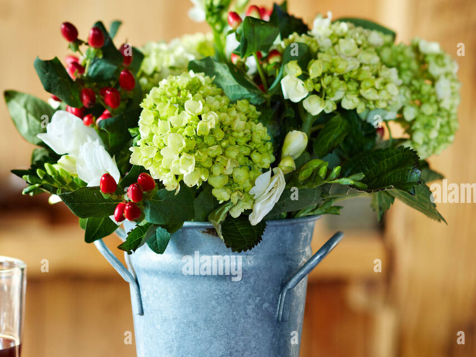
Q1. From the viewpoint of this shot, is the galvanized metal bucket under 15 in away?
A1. No

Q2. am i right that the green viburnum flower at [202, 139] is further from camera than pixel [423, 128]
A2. No

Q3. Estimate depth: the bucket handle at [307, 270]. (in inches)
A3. 35.6

